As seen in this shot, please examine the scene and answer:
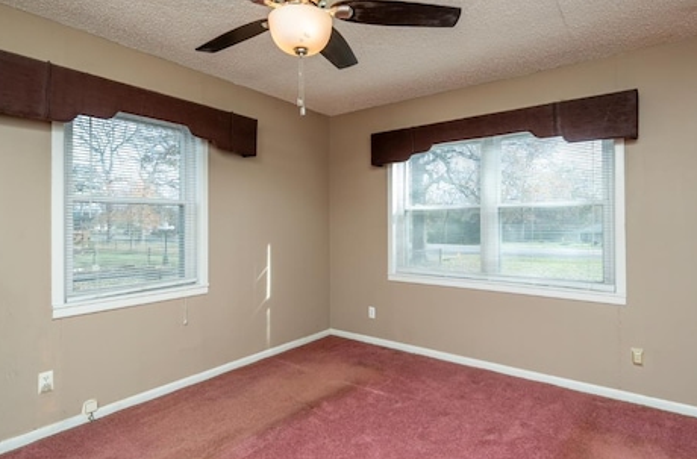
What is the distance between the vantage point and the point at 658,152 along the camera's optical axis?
282cm

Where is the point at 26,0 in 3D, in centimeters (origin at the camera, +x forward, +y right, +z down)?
(230, -173, -123)

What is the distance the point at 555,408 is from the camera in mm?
2886

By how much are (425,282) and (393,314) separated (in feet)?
1.56

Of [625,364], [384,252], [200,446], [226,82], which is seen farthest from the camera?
[384,252]

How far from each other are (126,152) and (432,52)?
7.26 feet

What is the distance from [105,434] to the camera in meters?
2.61

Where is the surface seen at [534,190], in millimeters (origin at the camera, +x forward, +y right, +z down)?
(3406, 1479, -318)

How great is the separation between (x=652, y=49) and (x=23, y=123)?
394 cm

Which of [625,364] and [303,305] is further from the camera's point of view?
[303,305]

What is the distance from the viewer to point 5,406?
242 cm

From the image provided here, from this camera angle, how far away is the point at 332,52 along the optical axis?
2099mm

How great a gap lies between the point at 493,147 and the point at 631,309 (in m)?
1.57

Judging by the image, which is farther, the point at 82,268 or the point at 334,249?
the point at 334,249

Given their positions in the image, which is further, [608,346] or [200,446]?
[608,346]

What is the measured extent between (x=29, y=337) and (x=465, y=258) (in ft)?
10.3

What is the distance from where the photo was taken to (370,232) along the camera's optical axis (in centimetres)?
431

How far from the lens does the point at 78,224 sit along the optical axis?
274cm

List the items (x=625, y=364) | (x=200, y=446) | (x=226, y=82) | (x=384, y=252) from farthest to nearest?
(x=384, y=252)
(x=226, y=82)
(x=625, y=364)
(x=200, y=446)

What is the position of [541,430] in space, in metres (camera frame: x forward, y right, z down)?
(2.60, 1.15, 1.19)

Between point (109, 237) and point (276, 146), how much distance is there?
1642 mm

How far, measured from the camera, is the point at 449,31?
2.60m

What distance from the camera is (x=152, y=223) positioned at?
314cm
